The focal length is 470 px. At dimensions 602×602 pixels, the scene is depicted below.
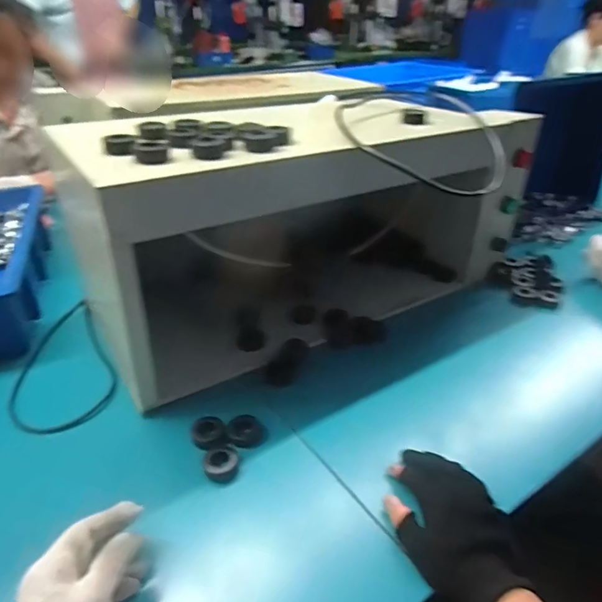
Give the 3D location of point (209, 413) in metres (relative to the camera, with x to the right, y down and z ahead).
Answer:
(-0.110, 0.135, 0.560)

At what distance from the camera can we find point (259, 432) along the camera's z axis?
1.744 ft

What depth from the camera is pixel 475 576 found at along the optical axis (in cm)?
38.0

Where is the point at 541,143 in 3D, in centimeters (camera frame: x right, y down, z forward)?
(63.3, -41.2, 122.3)

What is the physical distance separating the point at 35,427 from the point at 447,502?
471 mm

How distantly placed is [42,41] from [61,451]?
1369 mm

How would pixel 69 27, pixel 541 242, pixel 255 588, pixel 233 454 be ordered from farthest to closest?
pixel 69 27 → pixel 541 242 → pixel 233 454 → pixel 255 588

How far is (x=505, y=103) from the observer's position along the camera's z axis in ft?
2.988

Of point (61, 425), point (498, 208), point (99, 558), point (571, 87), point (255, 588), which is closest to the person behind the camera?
point (99, 558)

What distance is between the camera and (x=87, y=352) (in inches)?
26.82

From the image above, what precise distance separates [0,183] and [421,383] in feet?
3.458

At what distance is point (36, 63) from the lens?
4.489ft

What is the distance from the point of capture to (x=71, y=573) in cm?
35.0

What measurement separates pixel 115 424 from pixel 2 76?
1253 mm

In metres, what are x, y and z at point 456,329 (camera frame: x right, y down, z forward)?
(0.250, 0.045, 0.747)

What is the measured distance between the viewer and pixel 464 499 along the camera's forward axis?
0.434m

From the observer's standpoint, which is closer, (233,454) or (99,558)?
(99,558)

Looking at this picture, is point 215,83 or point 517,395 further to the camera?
point 215,83

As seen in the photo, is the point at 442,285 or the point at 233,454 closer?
the point at 233,454

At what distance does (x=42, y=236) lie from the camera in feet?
3.185

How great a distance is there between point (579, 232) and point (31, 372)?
111.1 centimetres

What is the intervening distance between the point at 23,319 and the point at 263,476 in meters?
0.440

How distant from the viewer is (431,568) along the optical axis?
0.399m
